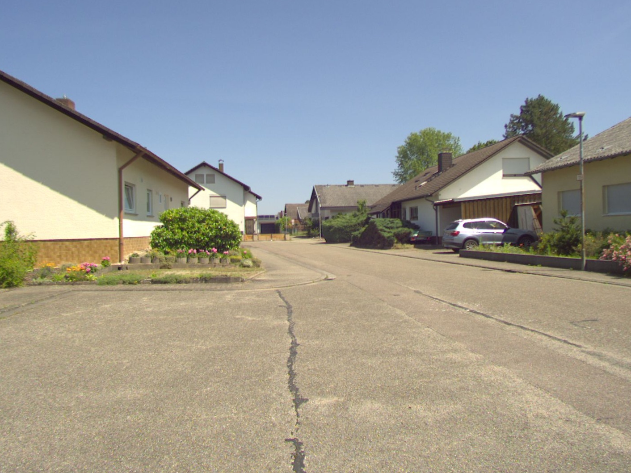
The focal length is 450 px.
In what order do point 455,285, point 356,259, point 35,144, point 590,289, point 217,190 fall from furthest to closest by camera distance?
1. point 217,190
2. point 356,259
3. point 35,144
4. point 455,285
5. point 590,289

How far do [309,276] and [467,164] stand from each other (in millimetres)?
20386

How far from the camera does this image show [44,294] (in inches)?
411

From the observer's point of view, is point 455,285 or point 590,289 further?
point 455,285

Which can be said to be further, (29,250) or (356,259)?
(356,259)

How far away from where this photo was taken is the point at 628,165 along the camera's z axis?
17.8 meters

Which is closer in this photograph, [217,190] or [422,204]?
[422,204]

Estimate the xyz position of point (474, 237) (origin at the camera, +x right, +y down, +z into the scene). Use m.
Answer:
(7.75, 0.03, 22.23)

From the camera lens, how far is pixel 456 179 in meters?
28.6

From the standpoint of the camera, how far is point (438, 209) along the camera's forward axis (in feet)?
95.7

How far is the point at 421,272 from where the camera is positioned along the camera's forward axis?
14.6 metres

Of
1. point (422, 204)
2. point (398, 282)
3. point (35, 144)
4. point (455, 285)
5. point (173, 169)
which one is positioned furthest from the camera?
point (422, 204)

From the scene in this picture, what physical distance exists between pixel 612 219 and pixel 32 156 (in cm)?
2213

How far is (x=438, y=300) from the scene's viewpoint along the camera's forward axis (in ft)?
30.6

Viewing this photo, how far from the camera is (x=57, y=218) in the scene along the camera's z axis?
14.7 metres

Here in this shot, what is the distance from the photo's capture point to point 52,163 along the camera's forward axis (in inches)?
580

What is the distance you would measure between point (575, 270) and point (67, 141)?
55.9 feet

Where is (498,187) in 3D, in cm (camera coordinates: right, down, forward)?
(1184, -312, 2940)

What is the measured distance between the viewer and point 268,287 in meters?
11.9

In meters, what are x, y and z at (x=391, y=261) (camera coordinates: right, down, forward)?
(3.33, 1.06, 19.87)

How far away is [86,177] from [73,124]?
1.79 m

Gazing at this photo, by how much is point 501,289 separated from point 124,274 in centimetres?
1093

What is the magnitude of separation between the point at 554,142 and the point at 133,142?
5179 centimetres
